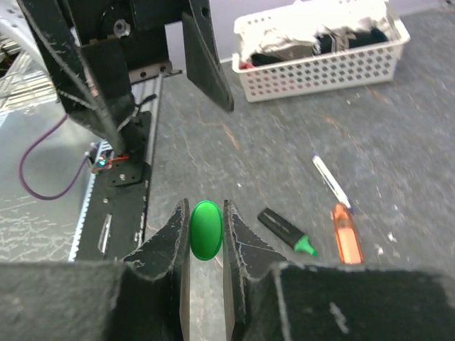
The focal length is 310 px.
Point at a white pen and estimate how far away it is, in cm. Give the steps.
Position in the image: (329, 179)
Endpoints: (313, 155), (352, 212)
Span in pixels = sqrt((352 - 313)^2 + (212 - 155)^2) = 69 px
Real span ≈ 10.8 cm
Depth = focal length * real span / span in pixels = 310 * 10.8 / 69 = 48.5 cm
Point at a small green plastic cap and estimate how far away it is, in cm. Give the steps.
Position in the image: (205, 218)
Endpoints: (206, 200), (206, 260)
Span in pixels = 260 - 200 = 60 px
Real span ≈ 2.6 cm
Depth = focal length * real span / span in pixels = 310 * 2.6 / 60 = 13.4 cm
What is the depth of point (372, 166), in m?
0.463
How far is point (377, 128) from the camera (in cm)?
50.4
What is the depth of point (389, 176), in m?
0.446
